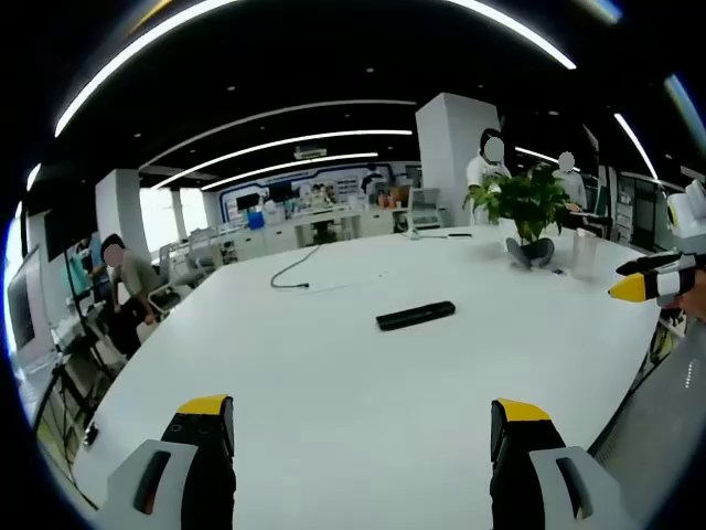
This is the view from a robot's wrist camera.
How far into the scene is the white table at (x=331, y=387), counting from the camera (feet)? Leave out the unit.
0.9
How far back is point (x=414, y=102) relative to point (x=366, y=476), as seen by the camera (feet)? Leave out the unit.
8.9
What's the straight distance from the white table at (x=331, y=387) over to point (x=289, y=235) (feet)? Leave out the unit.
8.1
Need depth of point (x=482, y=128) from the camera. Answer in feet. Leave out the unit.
7.8
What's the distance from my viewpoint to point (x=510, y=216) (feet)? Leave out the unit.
2.1
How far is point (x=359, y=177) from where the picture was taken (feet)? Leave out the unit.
15.1
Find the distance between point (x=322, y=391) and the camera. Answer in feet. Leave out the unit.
0.9
